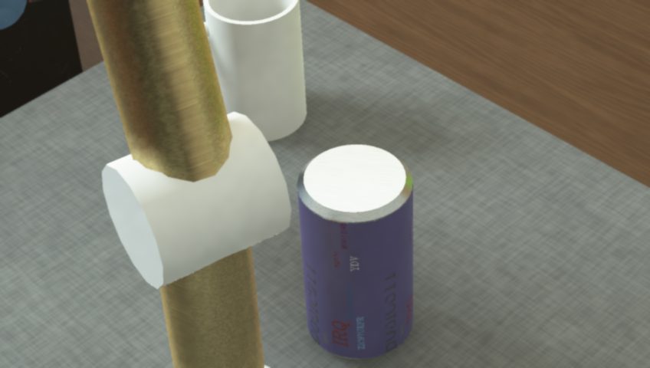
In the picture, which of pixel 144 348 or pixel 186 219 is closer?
pixel 186 219

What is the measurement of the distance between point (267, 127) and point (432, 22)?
4.948 ft

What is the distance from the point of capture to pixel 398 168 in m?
0.79

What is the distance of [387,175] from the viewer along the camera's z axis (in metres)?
0.79

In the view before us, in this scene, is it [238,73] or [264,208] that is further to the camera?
[238,73]

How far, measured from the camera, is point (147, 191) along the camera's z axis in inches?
24.98

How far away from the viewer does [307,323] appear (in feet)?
2.83

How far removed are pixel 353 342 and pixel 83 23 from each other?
157.8 cm

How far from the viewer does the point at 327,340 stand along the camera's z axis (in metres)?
0.84

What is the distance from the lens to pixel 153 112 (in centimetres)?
62.5

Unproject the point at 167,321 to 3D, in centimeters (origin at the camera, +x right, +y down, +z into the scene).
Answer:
(-8.1, 7.1, 71.4)

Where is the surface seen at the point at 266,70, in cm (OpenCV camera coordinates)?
(-4.1, -7.9, 96.8)

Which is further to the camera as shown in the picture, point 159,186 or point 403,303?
point 403,303

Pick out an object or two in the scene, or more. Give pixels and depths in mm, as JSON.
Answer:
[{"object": "can", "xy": [357, 250], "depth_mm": 782}]

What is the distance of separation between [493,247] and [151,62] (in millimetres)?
369

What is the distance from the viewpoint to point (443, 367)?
2.757 feet

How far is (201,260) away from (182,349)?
81 millimetres

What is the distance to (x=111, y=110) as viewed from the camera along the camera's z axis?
104.5cm
